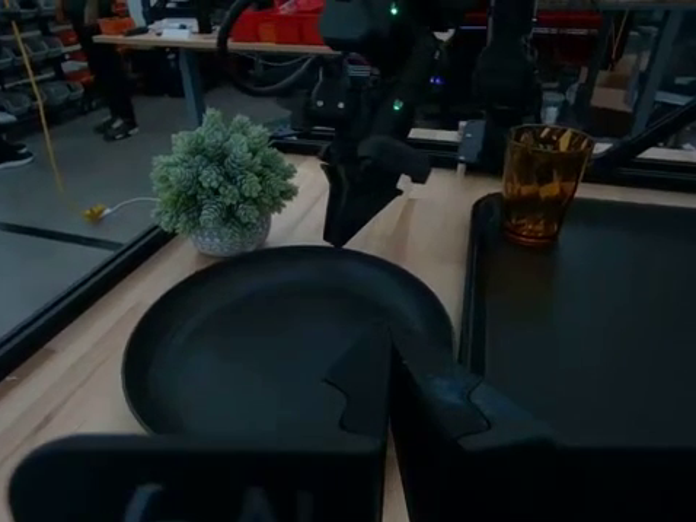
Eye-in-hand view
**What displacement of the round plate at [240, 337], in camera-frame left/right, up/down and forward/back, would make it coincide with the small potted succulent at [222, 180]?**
Left 26 mm; up 140 mm; forward 38 mm

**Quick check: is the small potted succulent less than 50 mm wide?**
No

